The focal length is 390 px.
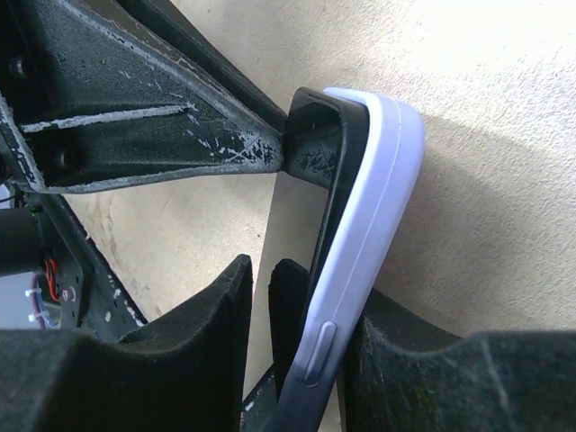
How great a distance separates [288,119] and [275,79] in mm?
41

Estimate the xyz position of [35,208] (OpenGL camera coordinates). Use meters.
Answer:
(-0.234, 0.007, -0.364)

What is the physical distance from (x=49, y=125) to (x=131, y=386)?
0.10 metres

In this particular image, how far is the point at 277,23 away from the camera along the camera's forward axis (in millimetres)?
160

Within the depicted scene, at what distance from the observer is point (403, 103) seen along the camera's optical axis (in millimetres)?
84

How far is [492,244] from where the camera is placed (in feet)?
0.37

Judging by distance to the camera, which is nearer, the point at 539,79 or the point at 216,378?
the point at 216,378

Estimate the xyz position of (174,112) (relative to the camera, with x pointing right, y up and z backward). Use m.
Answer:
(-0.036, 0.032, -0.123)

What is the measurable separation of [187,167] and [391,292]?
0.269 ft

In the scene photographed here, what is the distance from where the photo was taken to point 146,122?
0.414 feet

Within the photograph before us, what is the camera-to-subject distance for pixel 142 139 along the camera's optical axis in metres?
0.13

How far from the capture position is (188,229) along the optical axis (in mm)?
223

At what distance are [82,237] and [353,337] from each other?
1.043 feet

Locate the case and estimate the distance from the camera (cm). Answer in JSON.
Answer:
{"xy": [364, 225], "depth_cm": 7.9}

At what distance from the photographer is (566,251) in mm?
99

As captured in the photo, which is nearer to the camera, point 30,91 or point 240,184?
point 30,91

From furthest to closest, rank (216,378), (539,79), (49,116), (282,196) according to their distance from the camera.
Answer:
(282,196)
(49,116)
(539,79)
(216,378)

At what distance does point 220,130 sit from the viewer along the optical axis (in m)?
0.12
